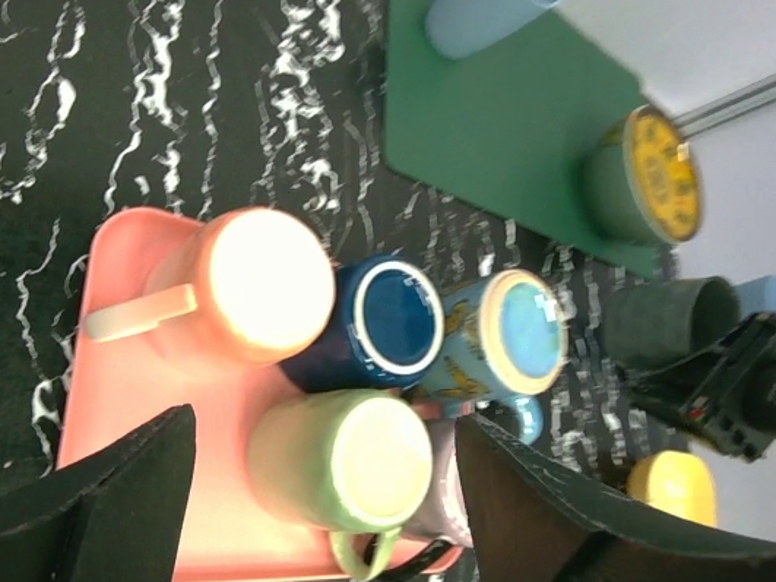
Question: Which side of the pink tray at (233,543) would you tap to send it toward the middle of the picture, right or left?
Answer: left

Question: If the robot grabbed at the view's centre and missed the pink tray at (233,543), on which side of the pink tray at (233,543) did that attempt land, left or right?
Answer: right

